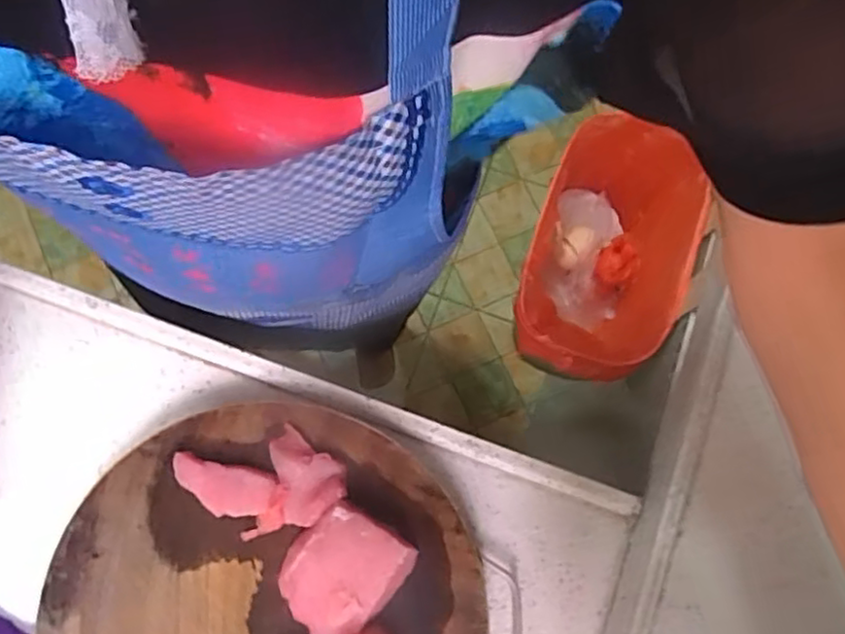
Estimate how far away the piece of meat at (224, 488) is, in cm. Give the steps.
Edges: (172, 465), (276, 491)
True size ≈ 7.9 cm
Size in pixels = √((276 - 172)² + (491 - 465)²) = 107 px
Focal length ≈ 680 px
Depth = focal length × true size / size in pixels = 680 × 7.9 / 107 = 50.2 cm
